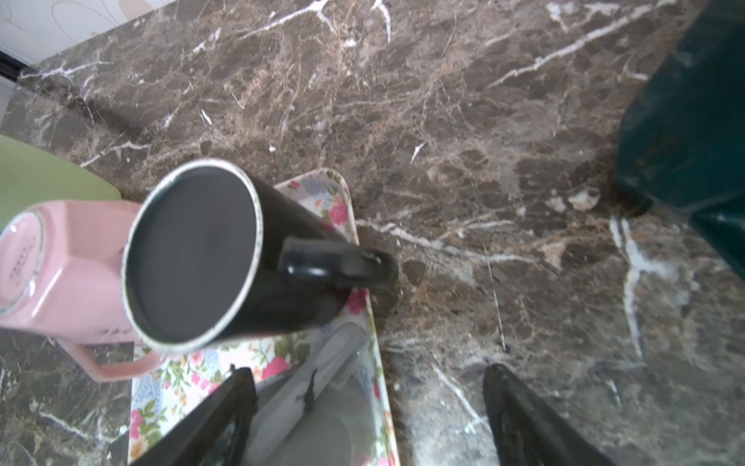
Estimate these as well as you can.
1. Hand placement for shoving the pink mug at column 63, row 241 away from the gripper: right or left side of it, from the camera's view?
right
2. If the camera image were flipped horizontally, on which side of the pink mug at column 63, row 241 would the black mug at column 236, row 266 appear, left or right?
left
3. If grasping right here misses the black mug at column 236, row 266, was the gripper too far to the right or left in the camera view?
right
